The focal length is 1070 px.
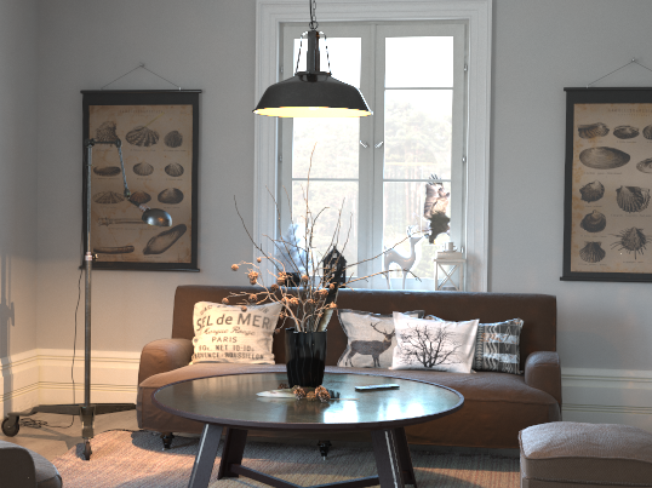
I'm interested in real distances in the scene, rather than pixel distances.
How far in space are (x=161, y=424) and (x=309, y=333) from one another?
4.47 ft

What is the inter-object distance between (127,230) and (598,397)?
3.05 metres

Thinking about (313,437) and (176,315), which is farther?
(176,315)

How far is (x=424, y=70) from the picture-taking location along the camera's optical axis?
21.4ft

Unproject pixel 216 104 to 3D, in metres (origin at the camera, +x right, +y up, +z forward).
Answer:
(-0.68, 0.87, 6.69)

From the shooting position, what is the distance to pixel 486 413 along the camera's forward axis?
513 centimetres

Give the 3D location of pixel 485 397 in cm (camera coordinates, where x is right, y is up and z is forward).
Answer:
(76, -74, 515)

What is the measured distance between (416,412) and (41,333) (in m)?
3.55

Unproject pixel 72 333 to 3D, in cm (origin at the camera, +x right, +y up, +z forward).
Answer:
(-163, -57, 689)

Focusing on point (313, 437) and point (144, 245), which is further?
point (144, 245)

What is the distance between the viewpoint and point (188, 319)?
6.10 meters

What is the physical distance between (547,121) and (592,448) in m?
2.94

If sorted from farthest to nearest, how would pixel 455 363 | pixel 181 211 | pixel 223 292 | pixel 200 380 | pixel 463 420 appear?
pixel 181 211 → pixel 223 292 → pixel 455 363 → pixel 463 420 → pixel 200 380

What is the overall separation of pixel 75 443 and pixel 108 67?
95.9 inches

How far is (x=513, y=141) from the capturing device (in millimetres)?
6395

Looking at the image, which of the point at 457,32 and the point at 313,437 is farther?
the point at 457,32

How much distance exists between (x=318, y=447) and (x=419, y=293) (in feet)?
3.32

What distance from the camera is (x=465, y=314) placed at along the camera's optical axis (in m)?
5.85

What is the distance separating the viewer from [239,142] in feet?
21.9

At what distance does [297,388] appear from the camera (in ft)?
14.3

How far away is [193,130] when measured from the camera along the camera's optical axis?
6.69m

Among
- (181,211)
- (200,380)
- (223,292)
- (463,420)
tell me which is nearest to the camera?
(200,380)

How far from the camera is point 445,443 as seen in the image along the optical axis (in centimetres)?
517
